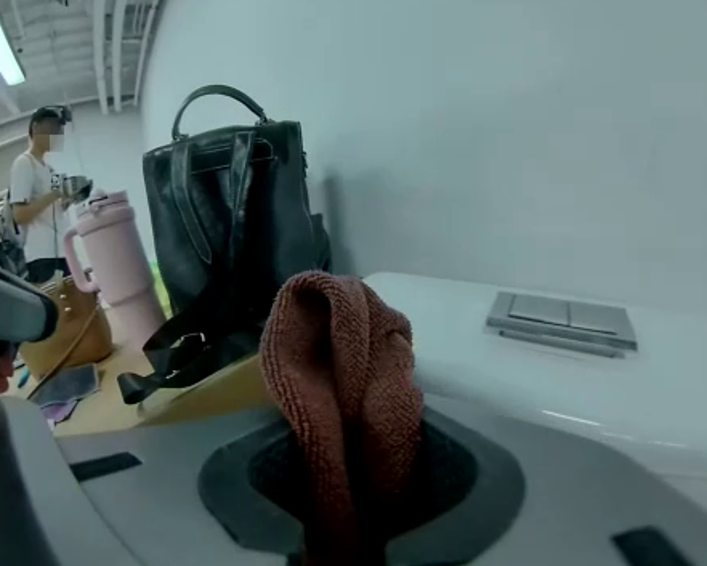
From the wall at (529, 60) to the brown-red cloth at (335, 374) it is 327 mm.
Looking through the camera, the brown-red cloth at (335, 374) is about 80 mm away.
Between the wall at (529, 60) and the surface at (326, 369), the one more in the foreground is the surface at (326, 369).
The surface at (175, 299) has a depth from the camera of 319 mm.
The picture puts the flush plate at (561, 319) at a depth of 112 mm.
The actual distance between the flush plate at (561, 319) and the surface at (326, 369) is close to 133 mm.
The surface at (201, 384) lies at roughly 242 mm from the camera.
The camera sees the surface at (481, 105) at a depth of 208 mm.
